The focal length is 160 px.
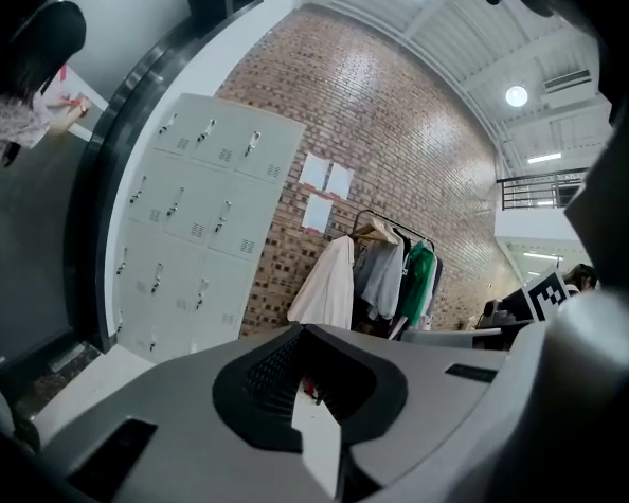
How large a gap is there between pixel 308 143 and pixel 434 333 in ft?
5.111

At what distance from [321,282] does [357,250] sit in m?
0.595

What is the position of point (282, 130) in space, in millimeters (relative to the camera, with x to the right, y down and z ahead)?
(-189, -727, 800)

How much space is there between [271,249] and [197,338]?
0.831m

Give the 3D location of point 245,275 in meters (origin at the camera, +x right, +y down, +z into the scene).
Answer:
(-0.383, 0.138, 0.836)

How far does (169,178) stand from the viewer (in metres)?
0.643

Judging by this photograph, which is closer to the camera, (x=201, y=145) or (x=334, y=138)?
(x=201, y=145)

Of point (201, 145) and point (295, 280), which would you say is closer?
point (201, 145)

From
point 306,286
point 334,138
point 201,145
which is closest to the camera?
point 201,145

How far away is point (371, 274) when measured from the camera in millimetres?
1206

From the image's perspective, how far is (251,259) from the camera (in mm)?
837

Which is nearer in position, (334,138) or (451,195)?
(334,138)

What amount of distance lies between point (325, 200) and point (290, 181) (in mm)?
346

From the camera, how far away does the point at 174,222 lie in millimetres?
684

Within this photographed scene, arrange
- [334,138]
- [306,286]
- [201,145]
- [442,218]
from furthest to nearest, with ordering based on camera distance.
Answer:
[442,218] > [334,138] > [306,286] > [201,145]

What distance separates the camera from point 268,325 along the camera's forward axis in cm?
134.1

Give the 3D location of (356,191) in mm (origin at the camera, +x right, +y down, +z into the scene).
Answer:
(404, -575, 1442)

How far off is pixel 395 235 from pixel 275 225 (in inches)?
37.07

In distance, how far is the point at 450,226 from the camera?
198.9 cm

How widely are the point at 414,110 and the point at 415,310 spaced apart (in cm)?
264.0

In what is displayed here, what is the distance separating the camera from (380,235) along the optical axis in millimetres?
1150

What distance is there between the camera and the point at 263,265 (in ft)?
4.167

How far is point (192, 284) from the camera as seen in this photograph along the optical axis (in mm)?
749
